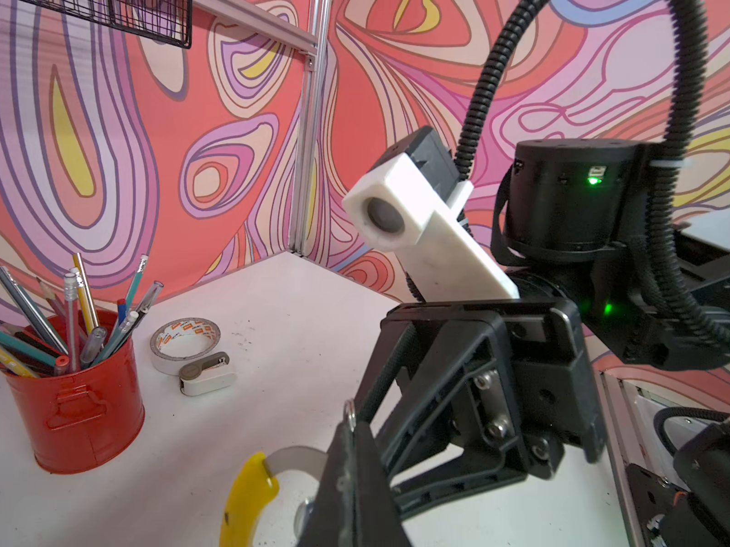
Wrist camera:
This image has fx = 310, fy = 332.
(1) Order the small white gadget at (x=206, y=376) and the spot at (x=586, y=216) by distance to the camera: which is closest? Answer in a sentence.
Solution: In the comparison between the small white gadget at (x=206, y=376) and the spot at (x=586, y=216), the closer to the camera is the spot at (x=586, y=216).
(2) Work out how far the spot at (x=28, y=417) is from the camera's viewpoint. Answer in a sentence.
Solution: The spot at (x=28, y=417) lies at roughly 253mm from the camera.
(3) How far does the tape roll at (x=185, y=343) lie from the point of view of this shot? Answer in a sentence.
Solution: The z-distance from the camera to the tape roll at (x=185, y=343) is 456mm.
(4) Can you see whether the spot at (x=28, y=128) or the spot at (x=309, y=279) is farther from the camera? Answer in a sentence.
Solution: Of the spot at (x=28, y=128) and the spot at (x=309, y=279), the camera is farther from the spot at (x=309, y=279).
